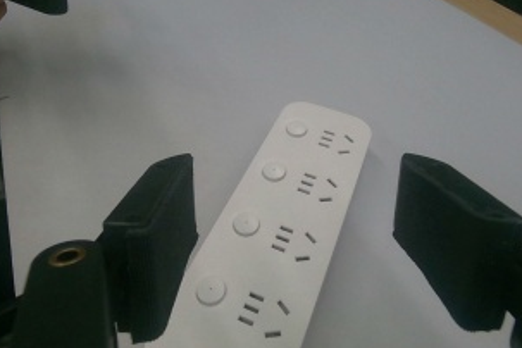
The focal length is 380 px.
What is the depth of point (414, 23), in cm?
43.5
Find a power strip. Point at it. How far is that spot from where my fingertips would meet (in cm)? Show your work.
Where the fingertips would meet: at (285, 178), depth ≈ 11.2 cm
Power strip: at (255, 273), depth ≈ 19.8 cm
Forward = object depth - fingertip depth = 19.8 - 11.2 = 8.6 cm
Right of the fingertips ≈ -0.9 cm
Down from the fingertips ≈ 5.5 cm
Total distance = sqrt(forward^2 + right^2 + down^2) = sqrt(8.6^2 + (-0.9)^2 + 5.5^2) = 10.2 cm
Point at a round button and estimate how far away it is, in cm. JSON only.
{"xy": [212, 286], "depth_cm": 19.1}
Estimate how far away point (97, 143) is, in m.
0.297
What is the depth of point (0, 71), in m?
0.352
